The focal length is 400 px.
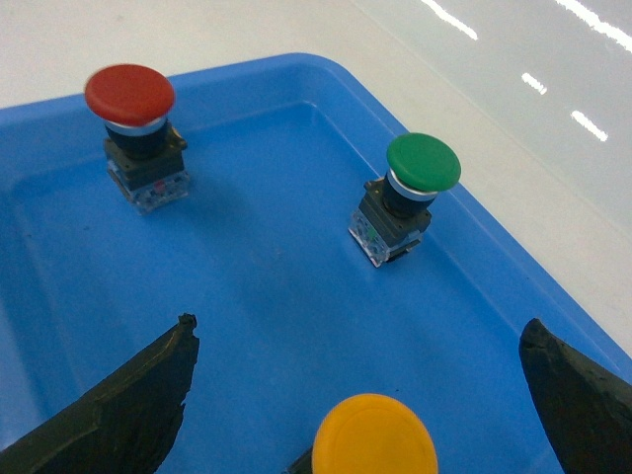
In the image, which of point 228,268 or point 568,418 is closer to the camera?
point 568,418

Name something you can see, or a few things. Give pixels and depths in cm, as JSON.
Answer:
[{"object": "red button", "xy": [130, 96], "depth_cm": 17.9}, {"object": "green button", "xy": [423, 161], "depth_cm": 19.5}, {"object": "yellow cap", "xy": [375, 437], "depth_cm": 11.8}]

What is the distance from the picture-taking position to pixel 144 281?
0.686 feet

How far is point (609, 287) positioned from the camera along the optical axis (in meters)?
0.28

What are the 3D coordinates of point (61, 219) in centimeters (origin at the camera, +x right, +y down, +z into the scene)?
(-14.4, -1.4, 21.9)

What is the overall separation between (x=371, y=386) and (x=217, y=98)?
21.6 centimetres

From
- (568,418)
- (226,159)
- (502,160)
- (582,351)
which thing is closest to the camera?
(568,418)

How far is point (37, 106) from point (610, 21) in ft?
1.37

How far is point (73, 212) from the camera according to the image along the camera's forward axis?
223 mm

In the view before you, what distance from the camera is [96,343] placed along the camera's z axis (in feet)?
0.61

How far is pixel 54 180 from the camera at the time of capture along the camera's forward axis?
23.2 centimetres

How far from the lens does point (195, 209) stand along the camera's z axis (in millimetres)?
241

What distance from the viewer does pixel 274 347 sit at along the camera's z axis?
20.5 cm

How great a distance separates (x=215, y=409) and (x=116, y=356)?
53 mm

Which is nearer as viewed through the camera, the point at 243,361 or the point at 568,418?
the point at 568,418

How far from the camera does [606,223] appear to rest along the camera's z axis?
1.072ft

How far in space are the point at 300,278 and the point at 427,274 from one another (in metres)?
0.08

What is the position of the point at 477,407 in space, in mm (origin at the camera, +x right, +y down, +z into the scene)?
(86, 89, 210)
